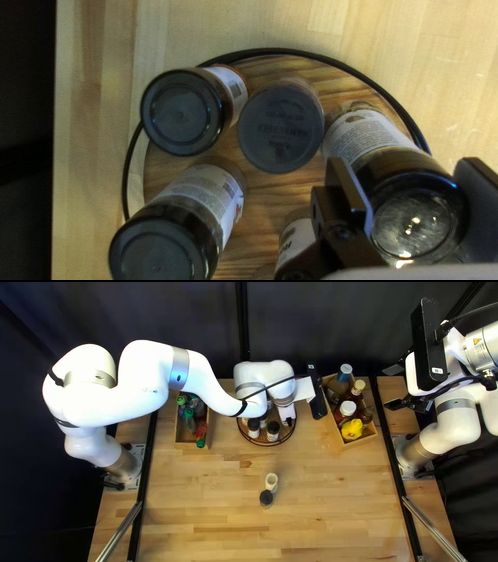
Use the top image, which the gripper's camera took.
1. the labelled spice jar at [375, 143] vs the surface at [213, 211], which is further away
The surface at [213, 211]
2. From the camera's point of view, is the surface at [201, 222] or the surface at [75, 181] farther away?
The surface at [75, 181]
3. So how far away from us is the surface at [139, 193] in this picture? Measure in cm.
About 33.2 cm
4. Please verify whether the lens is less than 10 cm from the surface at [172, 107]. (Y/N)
N
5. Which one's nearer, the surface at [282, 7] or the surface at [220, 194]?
The surface at [220, 194]
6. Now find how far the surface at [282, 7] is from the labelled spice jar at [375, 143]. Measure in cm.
About 17.2 cm
